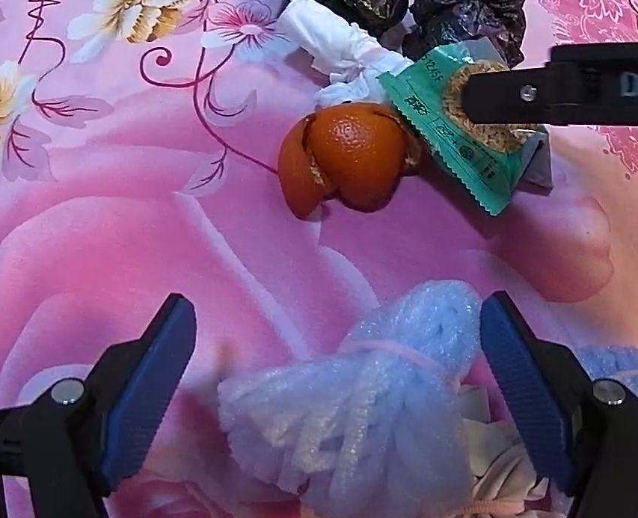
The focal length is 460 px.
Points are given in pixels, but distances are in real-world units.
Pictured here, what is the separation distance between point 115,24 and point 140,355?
0.234m

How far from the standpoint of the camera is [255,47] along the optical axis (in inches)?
9.50

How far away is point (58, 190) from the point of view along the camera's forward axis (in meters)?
0.179

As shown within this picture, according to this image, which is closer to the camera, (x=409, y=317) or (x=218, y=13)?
(x=409, y=317)

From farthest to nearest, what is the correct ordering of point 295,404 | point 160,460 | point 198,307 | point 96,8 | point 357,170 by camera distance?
point 96,8 > point 357,170 > point 198,307 > point 160,460 > point 295,404

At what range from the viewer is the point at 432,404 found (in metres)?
0.108

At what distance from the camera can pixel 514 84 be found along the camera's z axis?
135 mm

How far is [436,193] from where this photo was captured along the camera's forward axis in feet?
0.679

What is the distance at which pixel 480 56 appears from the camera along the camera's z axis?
0.185 meters

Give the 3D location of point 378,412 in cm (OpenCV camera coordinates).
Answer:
(1.4, 3.7, 10.6)

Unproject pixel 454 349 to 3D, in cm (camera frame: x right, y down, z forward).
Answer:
(3.6, 2.5, 11.9)

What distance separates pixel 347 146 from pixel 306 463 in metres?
0.126

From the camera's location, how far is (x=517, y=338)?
0.097m

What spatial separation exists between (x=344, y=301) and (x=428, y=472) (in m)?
0.085

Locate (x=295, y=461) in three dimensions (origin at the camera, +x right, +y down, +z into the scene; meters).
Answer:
(-0.006, 0.051, 0.108)

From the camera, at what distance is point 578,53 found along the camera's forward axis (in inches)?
3.94

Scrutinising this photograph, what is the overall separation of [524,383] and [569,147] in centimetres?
18.9

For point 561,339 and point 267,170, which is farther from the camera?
point 267,170

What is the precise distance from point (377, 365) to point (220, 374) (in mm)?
67

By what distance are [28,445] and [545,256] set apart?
0.203 m

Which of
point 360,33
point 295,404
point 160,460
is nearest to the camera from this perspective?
point 295,404

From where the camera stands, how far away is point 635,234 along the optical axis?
201 millimetres

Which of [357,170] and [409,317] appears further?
[357,170]
